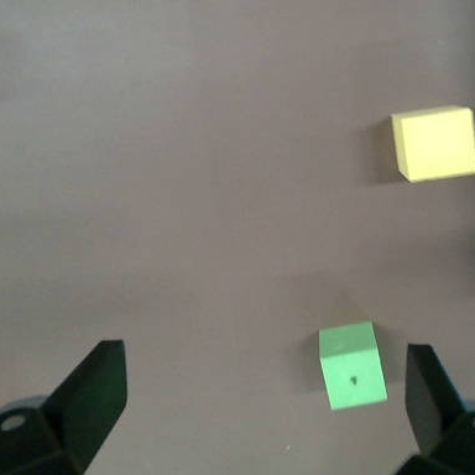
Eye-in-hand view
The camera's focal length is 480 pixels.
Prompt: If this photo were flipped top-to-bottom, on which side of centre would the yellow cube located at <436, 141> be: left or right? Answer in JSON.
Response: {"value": "right"}

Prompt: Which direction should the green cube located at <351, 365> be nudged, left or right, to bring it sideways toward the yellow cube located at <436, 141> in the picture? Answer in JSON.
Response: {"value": "right"}

